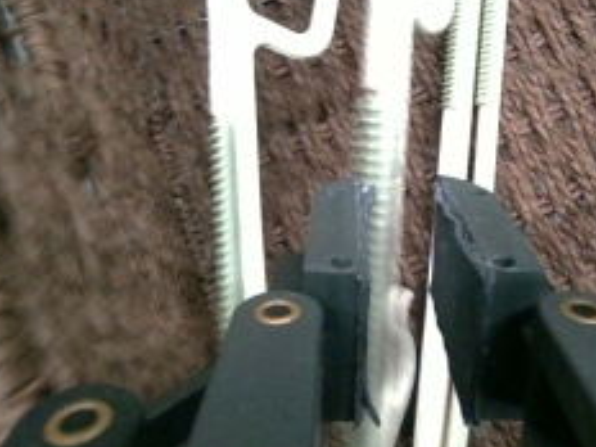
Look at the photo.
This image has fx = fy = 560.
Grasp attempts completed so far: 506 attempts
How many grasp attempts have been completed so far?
506 attempts
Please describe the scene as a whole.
Several long, white, plastic-looking pieces with ridged sections run up and down the view over a coarse brown surface. Black gripper jaws with brass-coloured rings reach in from the bottom, with one of the white pieces between them. Parts of the image are blurred, particularly toward the left.
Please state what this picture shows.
The picture shows dark gripper jaws positioned around one of several long white pieces with ridged sections, which lie on a brown textured surface.
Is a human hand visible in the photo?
No, none is visible.
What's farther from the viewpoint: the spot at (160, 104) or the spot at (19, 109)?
That would be the spot at (160, 104).
